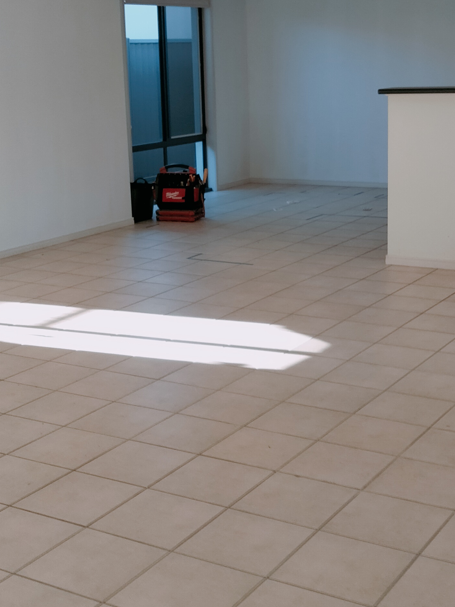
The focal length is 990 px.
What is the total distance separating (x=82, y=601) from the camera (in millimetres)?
2754

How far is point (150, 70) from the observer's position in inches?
377

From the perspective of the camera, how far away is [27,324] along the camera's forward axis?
221 inches

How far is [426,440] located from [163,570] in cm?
130

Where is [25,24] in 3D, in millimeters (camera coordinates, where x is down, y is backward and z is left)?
(-2116, -7402, 1532)

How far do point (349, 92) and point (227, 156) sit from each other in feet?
4.88

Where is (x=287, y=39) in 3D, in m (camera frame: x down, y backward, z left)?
(-2.82, -10.44, -0.65)

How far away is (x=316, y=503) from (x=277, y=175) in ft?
26.1

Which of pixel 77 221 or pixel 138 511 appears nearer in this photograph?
pixel 138 511

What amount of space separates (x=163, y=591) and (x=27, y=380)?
2.05 meters

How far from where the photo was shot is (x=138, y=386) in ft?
14.7

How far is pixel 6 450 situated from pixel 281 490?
112 cm

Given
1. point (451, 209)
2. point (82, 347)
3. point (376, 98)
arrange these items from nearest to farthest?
point (82, 347)
point (451, 209)
point (376, 98)

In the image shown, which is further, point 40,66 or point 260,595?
point 40,66

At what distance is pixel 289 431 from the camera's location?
12.7 ft

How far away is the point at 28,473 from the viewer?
3598 millimetres

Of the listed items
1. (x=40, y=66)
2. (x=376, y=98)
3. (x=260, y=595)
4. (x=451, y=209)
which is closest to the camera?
(x=260, y=595)

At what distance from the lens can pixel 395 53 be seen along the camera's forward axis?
32.2 feet

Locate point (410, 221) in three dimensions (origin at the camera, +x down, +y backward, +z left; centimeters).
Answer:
(-55, -663, -124)

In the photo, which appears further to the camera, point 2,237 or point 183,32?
point 183,32

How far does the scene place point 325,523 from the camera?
3133 mm

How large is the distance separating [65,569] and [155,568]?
0.87 ft

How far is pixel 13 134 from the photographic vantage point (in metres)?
7.41
